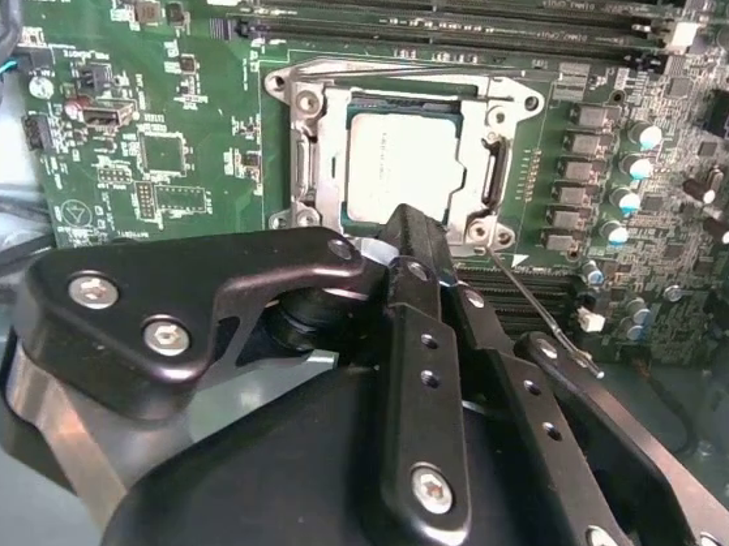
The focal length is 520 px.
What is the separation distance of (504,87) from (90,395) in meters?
0.17

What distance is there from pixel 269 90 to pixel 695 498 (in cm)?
17.5

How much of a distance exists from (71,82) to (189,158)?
0.05 metres

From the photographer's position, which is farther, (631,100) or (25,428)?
(631,100)

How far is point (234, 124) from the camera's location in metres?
0.20

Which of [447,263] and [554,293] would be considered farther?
[554,293]

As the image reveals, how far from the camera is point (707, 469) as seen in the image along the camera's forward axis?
0.650 feet

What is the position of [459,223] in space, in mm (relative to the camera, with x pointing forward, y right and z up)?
(208, 39, 20)

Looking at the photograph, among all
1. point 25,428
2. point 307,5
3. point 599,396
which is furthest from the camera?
point 307,5

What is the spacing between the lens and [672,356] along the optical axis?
24.9 centimetres

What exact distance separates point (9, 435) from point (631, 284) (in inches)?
9.11

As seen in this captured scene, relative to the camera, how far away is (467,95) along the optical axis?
18.9cm

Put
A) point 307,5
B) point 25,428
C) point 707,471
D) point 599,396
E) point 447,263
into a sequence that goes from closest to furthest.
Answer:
1. point 25,428
2. point 599,396
3. point 447,263
4. point 307,5
5. point 707,471

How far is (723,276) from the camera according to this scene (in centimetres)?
22.6

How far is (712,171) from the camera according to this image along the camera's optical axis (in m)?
0.20

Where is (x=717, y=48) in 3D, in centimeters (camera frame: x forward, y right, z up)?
(18.0, 12.8, 8.1)

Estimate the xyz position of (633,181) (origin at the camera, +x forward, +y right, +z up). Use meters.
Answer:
(0.206, 0.109, 0.037)

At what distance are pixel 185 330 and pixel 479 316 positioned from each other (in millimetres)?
70

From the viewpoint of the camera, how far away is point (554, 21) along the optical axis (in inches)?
6.87

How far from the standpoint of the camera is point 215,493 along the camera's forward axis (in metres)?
0.06

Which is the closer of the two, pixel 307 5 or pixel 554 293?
pixel 307 5

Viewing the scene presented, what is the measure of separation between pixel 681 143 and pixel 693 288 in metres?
0.07

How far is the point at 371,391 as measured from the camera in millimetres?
85
